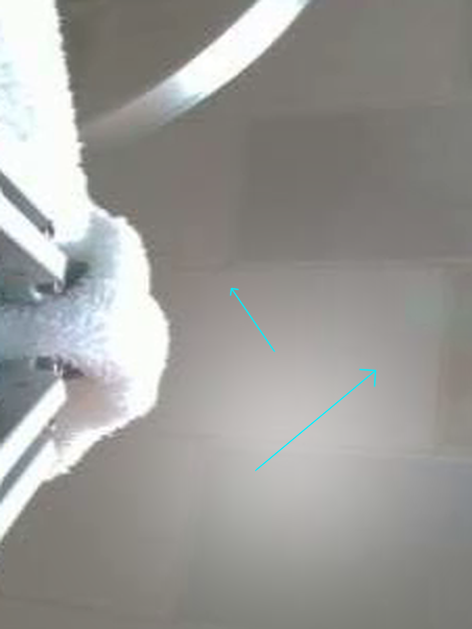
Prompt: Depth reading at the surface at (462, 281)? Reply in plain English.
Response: Depth: 1.109 m.

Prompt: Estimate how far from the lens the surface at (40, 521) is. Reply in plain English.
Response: Around 1.261 m.

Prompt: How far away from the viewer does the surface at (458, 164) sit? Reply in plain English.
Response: About 1.156 m from the camera.

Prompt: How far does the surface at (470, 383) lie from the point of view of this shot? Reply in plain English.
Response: The camera is 1.068 m from the surface at (470, 383).

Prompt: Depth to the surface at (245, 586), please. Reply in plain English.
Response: Looks like 1.116 m.

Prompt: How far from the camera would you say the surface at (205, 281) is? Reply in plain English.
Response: 1.259 m.

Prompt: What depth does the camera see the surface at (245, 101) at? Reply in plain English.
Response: 1.322 m or so.

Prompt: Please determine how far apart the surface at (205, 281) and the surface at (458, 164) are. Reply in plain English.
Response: Straight line: 0.399 m.

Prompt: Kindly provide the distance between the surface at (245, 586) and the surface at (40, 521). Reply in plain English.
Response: The distance is about 0.317 m.

